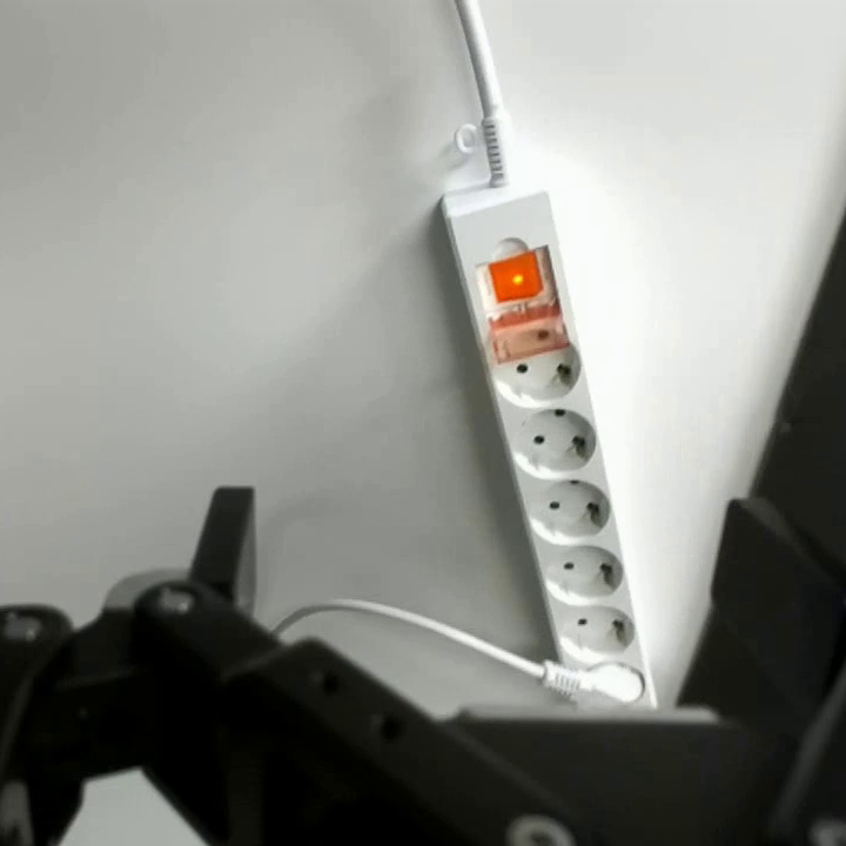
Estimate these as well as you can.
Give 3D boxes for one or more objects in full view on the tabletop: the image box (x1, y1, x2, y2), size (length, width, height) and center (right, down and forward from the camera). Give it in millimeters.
white power strip: [442, 184, 651, 679]; [288, 47, 51]; [67, 15, 457] mm

